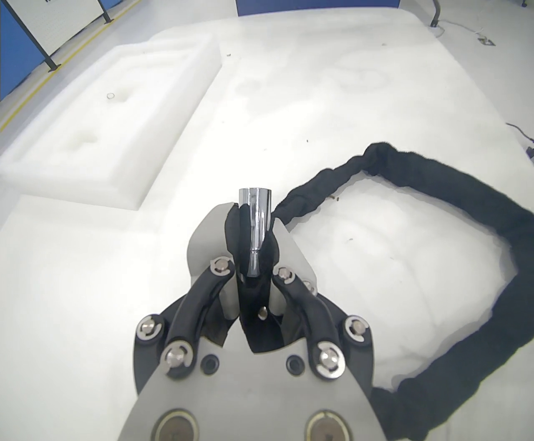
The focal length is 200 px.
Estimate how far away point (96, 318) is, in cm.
15.3
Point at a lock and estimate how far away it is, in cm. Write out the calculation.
Location: (255, 213)
Edge pixels: (254, 187), (254, 276)
Apparent size = 276 − 187 = 89 px
Actual size ≈ 5.0 cm
Depth = focal length × actual size ÷ apparent size = 200 × 5.0 ÷ 89 = 11.2 cm
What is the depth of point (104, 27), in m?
2.749
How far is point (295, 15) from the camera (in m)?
0.407
